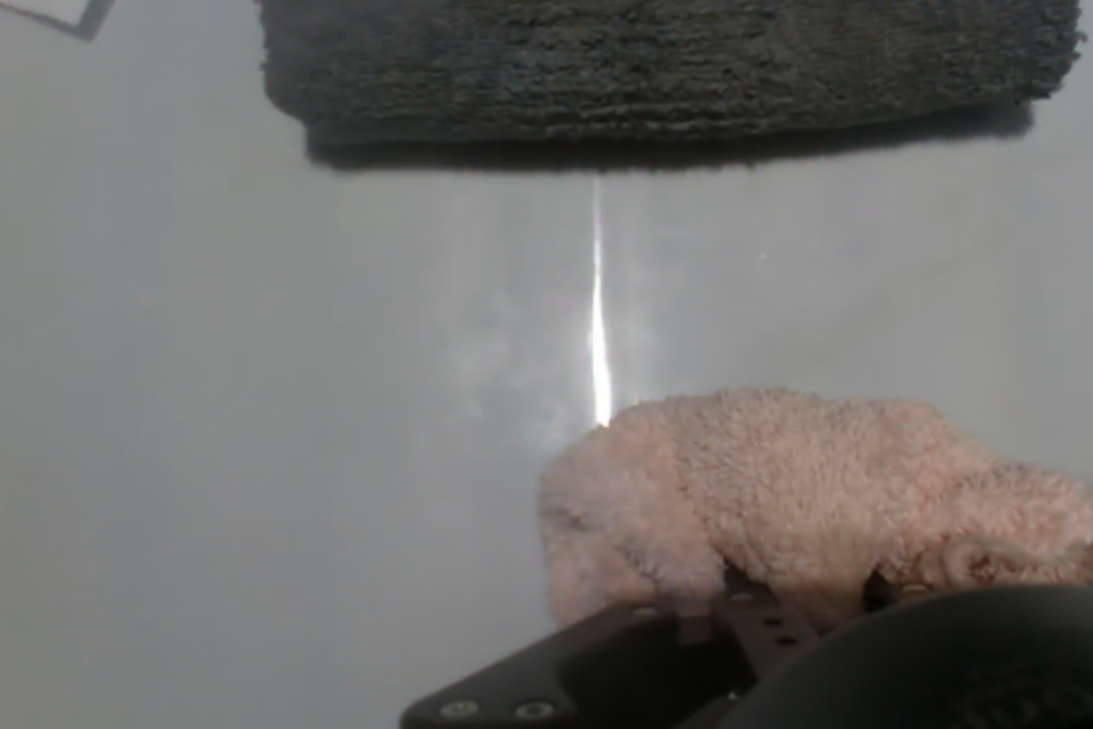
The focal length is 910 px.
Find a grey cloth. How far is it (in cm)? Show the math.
Position in the image: (389, 69)
Opposite edges: (266, 71), (1067, 71)
Size in the image = 1067 − 266 = 801 px
Real size ≈ 18.7 cm
Depth = focal length × real size ÷ size in the image = 910 × 18.7 ÷ 801 = 21.2 cm
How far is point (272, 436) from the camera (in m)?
0.230
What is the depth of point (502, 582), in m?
0.227
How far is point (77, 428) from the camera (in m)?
0.229
